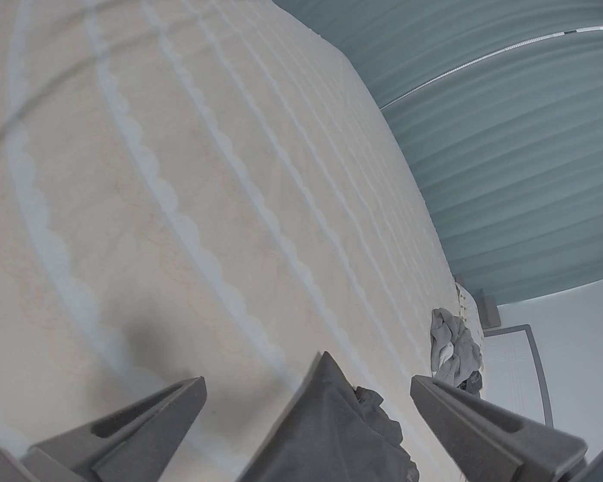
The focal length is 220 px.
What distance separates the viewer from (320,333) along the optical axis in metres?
0.202

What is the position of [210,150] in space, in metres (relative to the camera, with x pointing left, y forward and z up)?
(0.077, 0.180, 0.078)

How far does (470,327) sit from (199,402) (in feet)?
4.277

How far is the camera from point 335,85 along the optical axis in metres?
0.562

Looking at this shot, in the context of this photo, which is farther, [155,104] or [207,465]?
[155,104]

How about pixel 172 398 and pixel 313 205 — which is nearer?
pixel 172 398

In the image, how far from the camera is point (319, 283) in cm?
22.5

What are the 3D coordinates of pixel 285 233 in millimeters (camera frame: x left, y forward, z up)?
(15, 214, 8)

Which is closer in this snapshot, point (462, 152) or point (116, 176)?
point (116, 176)

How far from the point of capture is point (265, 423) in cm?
12.7

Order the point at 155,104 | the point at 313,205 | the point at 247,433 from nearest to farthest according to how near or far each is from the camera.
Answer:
1. the point at 247,433
2. the point at 155,104
3. the point at 313,205

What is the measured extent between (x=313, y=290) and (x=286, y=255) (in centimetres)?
4.5

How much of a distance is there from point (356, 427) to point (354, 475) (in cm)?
5.5

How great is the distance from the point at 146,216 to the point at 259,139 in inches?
5.95

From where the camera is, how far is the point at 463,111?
1092 mm

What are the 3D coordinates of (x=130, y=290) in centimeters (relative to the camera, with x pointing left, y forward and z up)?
(9.5, 10.4, -2.5)

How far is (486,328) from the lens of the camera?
1228 millimetres

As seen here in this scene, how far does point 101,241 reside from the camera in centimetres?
10.0

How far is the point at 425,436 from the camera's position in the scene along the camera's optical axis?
1.036ft

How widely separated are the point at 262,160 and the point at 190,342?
0.181 metres

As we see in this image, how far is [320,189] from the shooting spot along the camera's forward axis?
290mm

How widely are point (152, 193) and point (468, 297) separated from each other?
1.559 m

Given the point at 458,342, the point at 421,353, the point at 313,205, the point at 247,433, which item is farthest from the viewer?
the point at 458,342
